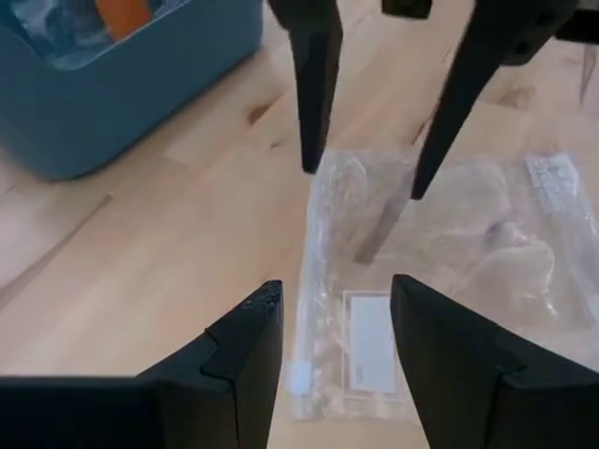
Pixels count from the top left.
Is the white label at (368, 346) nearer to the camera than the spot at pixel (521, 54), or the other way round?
The spot at pixel (521, 54).

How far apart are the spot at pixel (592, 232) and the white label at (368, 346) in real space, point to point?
5.8 in.

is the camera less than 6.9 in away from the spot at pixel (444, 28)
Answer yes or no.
No.

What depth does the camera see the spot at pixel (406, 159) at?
10.9 in.

